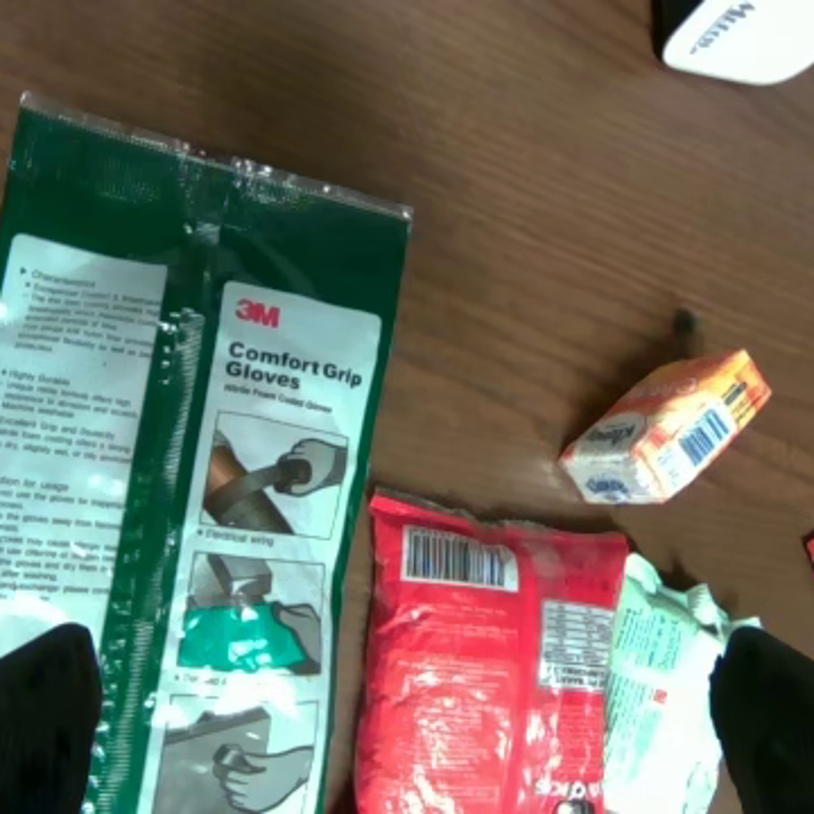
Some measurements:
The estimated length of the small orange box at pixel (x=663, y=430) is 8.6 centimetres.
